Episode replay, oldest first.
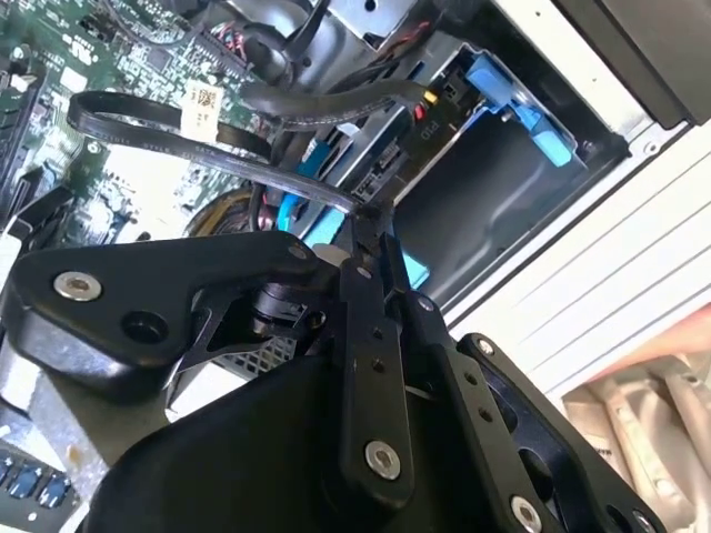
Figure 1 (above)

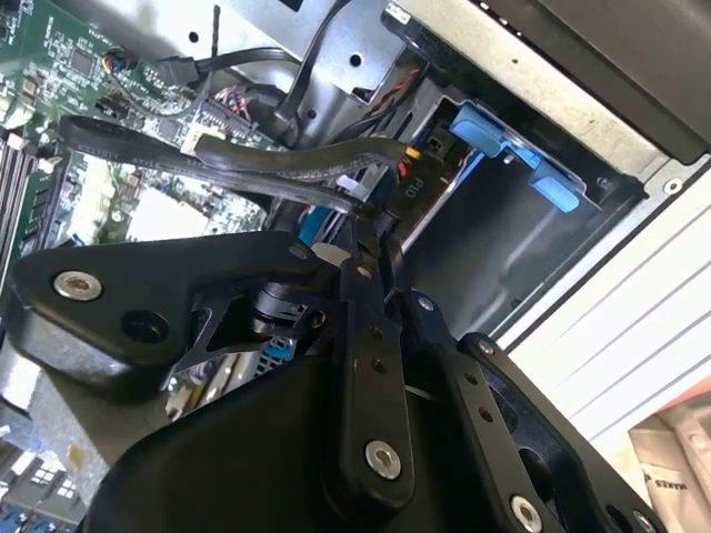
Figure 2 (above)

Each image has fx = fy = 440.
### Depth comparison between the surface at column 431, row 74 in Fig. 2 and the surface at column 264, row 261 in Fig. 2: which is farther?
surface at column 431, row 74 in Fig. 2

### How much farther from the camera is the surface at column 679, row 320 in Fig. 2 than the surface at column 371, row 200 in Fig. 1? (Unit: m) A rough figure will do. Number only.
0.18

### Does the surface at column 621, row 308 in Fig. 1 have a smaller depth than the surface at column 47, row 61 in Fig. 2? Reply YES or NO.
NO

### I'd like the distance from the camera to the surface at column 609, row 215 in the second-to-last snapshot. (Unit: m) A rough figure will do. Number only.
0.35

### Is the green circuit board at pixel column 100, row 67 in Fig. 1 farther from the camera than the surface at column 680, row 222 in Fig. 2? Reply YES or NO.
NO

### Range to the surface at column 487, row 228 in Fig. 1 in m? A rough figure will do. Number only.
0.20

